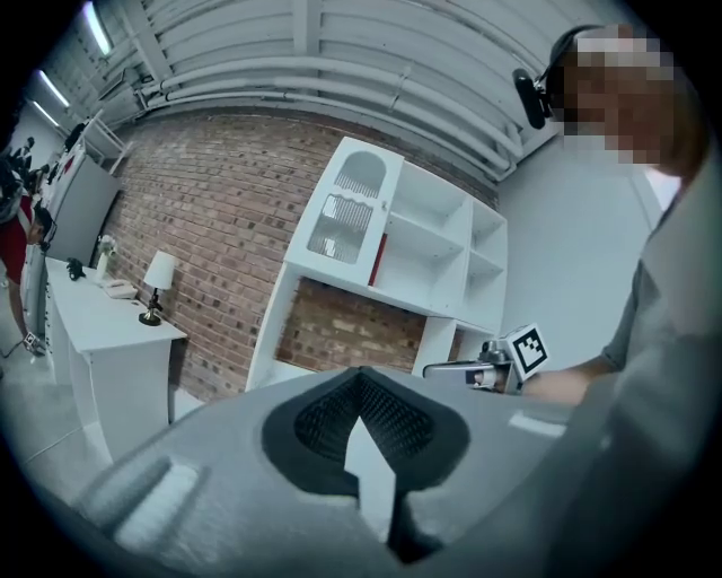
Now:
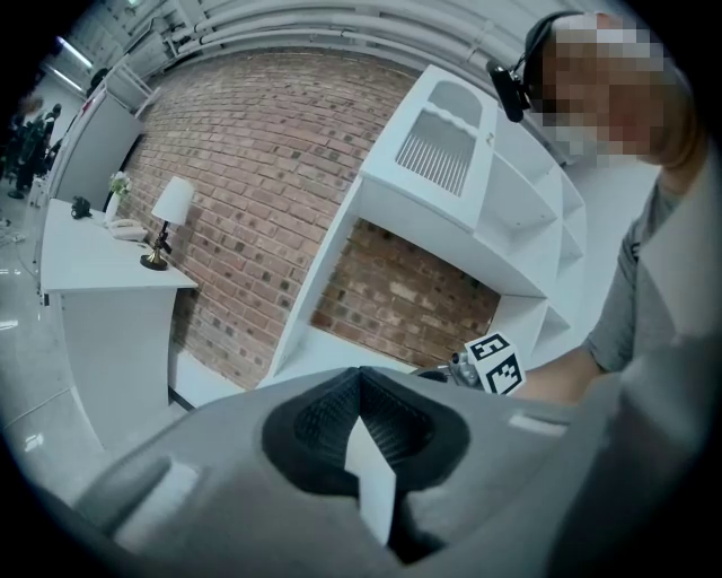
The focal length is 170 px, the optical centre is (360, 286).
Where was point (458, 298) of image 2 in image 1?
[391, 324]
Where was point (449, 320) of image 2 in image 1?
[386, 342]
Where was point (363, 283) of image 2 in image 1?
[312, 323]
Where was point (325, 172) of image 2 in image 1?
[275, 238]
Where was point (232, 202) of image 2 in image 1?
[207, 267]
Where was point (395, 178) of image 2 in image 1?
[307, 262]
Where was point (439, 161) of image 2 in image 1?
[340, 239]
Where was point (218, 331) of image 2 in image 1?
[206, 370]
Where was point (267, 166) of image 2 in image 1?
[231, 236]
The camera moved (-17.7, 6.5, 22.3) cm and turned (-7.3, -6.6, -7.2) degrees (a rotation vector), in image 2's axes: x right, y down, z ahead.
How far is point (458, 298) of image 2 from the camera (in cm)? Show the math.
Match in image 1: (391, 324)
Lens distortion: too large to triangulate
Estimated depth ≈ 69.3 cm
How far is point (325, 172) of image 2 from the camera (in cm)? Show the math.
Match in image 1: (275, 238)
Lens distortion: too large to triangulate
Estimated depth ≈ 63.7 cm
